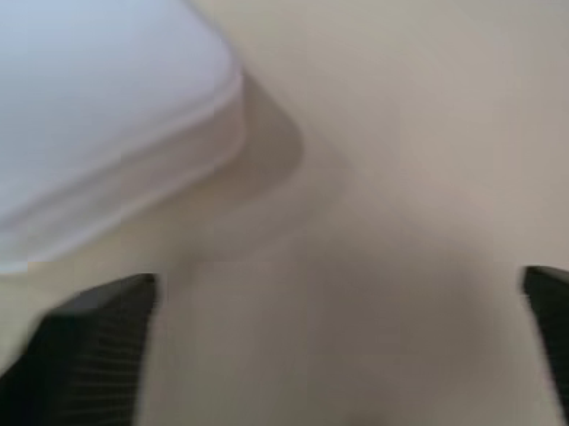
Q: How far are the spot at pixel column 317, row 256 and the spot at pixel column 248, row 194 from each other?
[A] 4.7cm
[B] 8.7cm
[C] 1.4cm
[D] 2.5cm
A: [D]
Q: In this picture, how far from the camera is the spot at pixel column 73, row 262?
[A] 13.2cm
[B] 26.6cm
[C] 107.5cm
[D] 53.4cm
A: [A]
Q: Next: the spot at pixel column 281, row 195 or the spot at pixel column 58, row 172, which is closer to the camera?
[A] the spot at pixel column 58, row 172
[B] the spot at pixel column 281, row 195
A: [A]
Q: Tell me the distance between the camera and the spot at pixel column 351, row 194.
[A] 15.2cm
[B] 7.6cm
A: [A]
